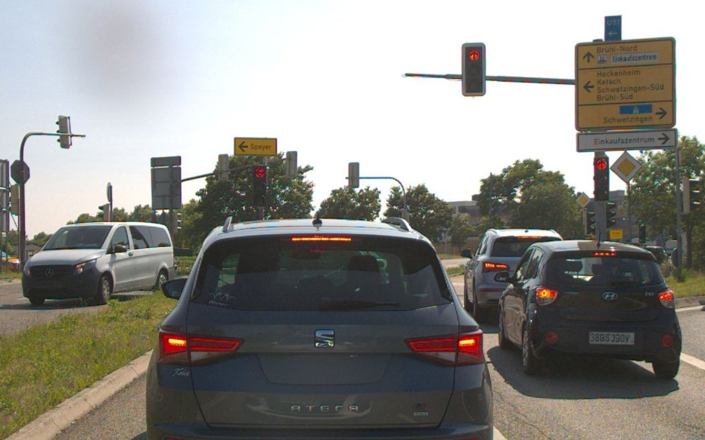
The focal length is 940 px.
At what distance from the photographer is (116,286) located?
21.5m

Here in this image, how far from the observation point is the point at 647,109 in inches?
988

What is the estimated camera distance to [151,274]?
2342 centimetres

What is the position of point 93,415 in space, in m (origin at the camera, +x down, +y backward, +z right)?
(1.59, -7.87, -2.21)

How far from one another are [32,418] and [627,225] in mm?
67416

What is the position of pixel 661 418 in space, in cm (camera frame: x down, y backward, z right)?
(162, -819, 263)

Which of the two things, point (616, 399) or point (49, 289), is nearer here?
point (616, 399)

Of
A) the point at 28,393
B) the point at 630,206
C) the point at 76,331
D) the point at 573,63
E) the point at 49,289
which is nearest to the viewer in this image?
the point at 28,393

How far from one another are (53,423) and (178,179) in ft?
150

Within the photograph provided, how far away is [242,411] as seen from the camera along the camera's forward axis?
4271 millimetres

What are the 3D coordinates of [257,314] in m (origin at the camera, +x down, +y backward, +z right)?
(0.43, -4.43, -0.45)

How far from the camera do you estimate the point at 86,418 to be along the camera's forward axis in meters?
7.68

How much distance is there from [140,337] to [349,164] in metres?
40.0

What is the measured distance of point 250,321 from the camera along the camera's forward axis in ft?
14.2

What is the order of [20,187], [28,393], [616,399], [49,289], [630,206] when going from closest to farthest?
[28,393], [616,399], [49,289], [20,187], [630,206]

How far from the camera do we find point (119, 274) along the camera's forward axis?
21.7 meters

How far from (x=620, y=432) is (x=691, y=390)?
266 cm

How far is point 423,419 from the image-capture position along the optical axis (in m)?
4.33

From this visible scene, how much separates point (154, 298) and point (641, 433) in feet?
43.2

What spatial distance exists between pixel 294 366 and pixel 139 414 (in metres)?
3.90

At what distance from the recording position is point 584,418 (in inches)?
322

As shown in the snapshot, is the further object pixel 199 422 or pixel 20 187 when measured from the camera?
pixel 20 187

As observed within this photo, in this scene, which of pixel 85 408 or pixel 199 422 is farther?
pixel 85 408
